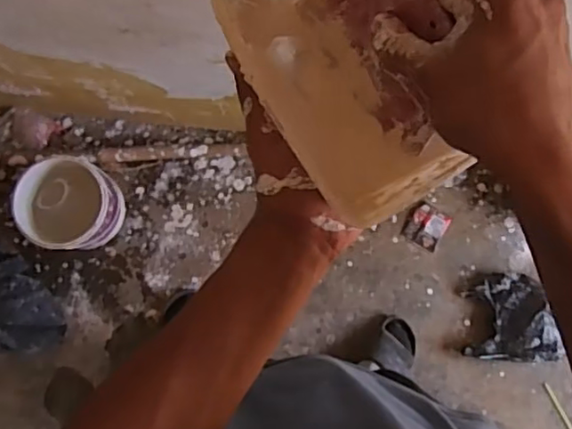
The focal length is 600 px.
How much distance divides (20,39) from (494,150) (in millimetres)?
801

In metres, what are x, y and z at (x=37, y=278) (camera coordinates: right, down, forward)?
(-0.531, 0.134, 1.313)

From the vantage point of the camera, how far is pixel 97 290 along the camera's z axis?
1330 millimetres

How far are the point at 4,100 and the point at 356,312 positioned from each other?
34.98 inches

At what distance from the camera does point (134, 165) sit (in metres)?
1.348

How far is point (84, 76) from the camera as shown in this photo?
3.544ft

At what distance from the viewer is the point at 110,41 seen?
867 millimetres

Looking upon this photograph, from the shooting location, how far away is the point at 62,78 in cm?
108.2

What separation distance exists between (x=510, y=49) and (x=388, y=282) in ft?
3.628

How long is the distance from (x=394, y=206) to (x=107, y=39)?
64.8 cm

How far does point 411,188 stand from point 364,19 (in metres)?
0.105

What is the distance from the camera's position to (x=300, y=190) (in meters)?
0.374

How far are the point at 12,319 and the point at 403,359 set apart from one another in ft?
2.630

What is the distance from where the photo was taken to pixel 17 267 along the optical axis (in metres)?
1.280

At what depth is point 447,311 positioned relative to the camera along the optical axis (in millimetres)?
1339

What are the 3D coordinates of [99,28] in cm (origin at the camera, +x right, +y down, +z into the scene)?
(-25.7, -25.8, 82.2)

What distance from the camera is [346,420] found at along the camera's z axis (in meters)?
0.435

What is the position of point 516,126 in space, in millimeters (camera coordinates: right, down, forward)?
(111, -42, 284)
